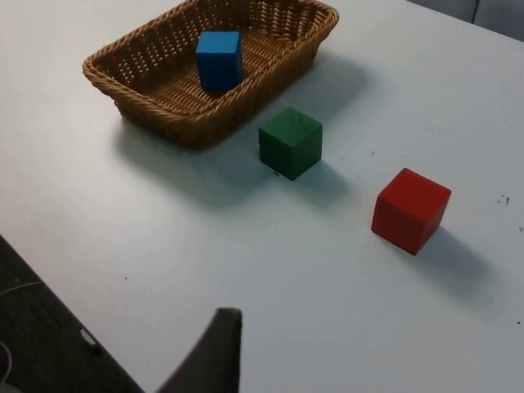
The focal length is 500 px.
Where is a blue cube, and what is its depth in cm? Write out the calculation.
Position in the image: (219, 60)
Opposite edges: (218, 31), (220, 92)
Size in pixels = √((220 - 218)² + (92 - 31)²) = 61 px
Physical size ≈ 7.3 cm
Distance = focal length × physical size / size in pixels = 500 × 7.3 / 61 = 59.8 cm
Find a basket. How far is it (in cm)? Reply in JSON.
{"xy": [164, 114], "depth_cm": 52.0}
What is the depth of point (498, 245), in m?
0.48
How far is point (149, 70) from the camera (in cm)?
65.7
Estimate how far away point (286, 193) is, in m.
0.54
